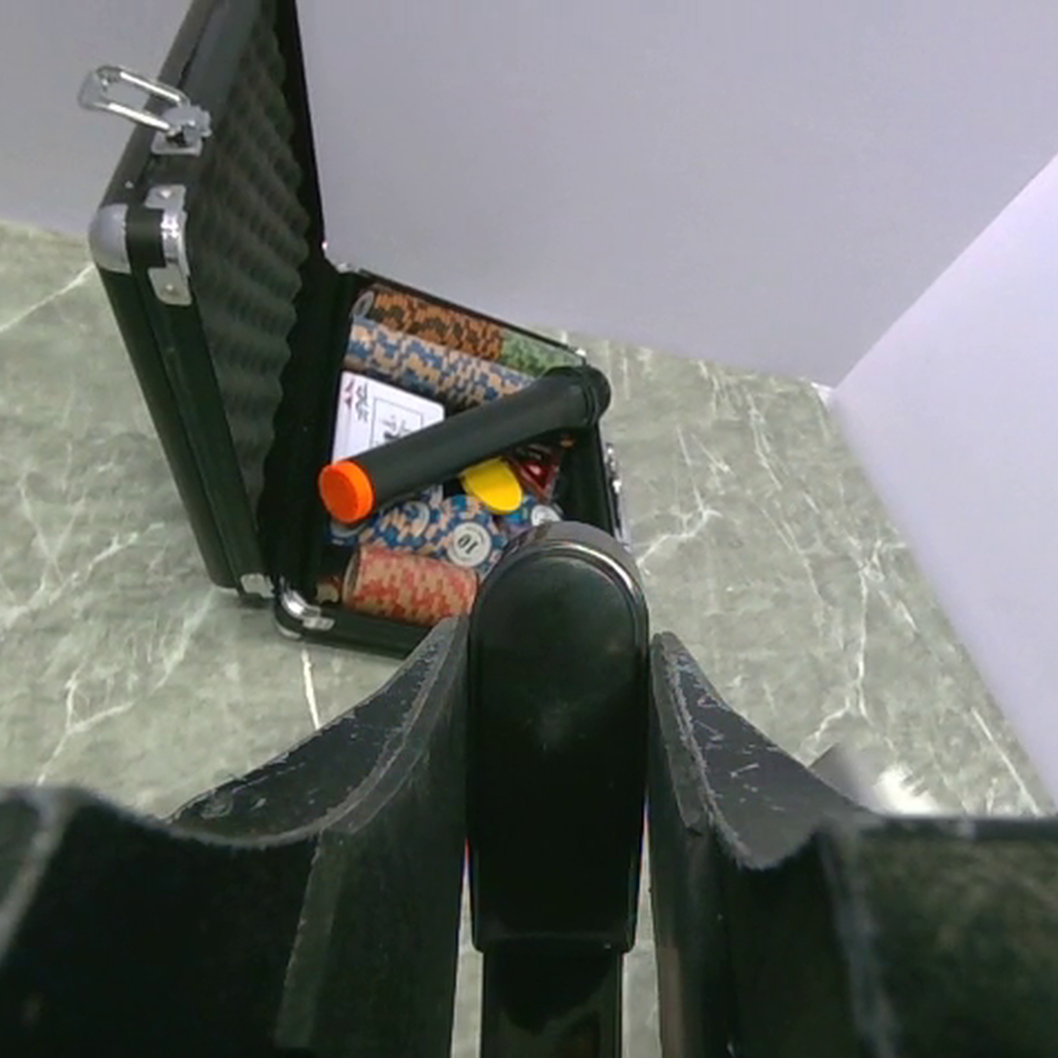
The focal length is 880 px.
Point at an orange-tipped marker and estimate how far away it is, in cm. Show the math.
Pixel: (347, 493)
Edge pixels: (333, 463), (361, 519)
Size in pixels = √((361 − 333)² + (519 − 463)²) = 63 px
Actual size ≈ 3.3 cm
Depth = focal length × actual size ÷ size in pixels = 880 × 3.3 ÷ 63 = 46.1 cm
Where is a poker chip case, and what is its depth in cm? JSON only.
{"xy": [274, 296], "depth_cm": 48.8}
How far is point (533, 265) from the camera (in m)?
0.701
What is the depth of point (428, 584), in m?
0.478
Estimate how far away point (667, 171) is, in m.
0.668
